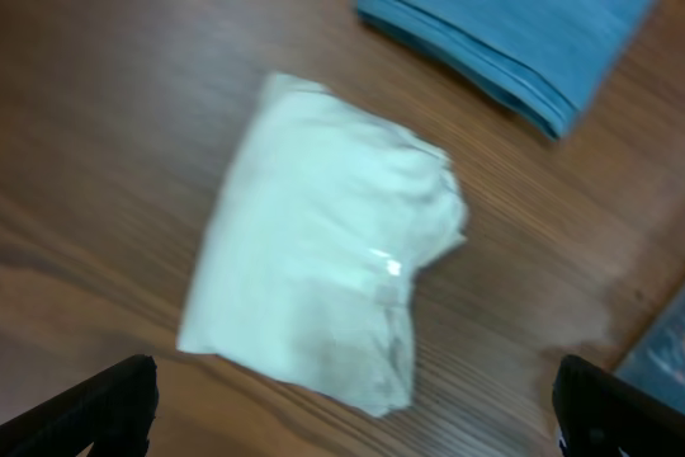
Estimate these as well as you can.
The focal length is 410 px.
Hey, how wide's the cream cloth at (326,286)?
=> 13.8 cm.
At which pixel can you see a blue cloth, and how far away, in centimetres?
=> (510,45), 26.1 cm
